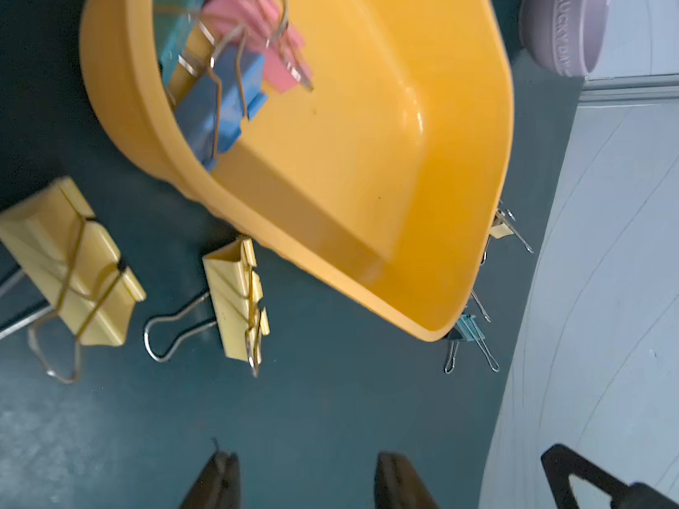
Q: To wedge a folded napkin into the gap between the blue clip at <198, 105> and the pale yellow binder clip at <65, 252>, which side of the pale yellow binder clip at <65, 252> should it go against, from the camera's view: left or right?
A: right
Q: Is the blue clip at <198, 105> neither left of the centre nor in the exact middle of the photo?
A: no
